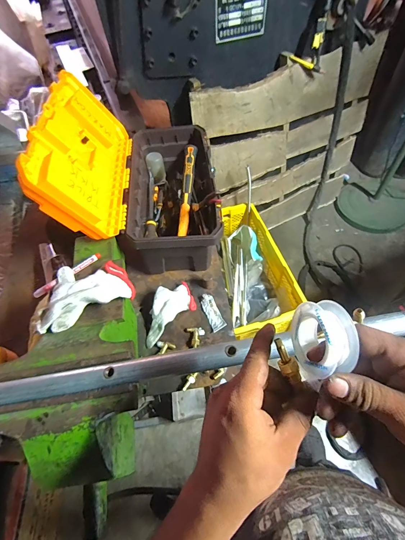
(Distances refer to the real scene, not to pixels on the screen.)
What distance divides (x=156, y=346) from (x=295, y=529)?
0.427m

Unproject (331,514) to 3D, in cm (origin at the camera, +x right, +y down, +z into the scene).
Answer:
(11.5, 21.8, 25.6)

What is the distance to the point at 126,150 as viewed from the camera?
785 millimetres

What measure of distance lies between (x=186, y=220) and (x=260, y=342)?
0.506 meters

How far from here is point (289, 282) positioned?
4.115ft

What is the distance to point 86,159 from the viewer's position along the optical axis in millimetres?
679

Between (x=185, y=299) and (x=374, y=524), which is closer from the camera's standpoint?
(x=374, y=524)

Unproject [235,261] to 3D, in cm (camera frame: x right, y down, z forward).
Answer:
(16.6, -4.3, 144.4)

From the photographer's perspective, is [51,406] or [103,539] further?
[103,539]

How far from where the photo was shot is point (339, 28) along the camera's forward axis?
112.8 centimetres

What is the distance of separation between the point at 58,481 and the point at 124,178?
61.0cm

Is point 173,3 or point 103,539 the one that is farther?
point 103,539

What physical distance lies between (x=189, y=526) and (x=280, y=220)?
1770mm

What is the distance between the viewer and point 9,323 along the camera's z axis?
2.234 ft

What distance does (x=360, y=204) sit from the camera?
1.888 m

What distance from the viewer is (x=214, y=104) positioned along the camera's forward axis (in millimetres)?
1144

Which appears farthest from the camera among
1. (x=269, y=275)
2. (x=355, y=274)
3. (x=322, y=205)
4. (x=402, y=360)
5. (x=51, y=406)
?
(x=322, y=205)

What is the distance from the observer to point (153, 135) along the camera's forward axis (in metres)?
0.843

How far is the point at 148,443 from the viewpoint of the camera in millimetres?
1179

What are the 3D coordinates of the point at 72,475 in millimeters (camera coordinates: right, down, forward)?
(-172, 272, 378)

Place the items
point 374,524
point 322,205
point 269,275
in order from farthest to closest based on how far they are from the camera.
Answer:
point 322,205 → point 269,275 → point 374,524

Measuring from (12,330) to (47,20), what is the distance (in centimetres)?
240.1

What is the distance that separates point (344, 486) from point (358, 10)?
4.978 ft
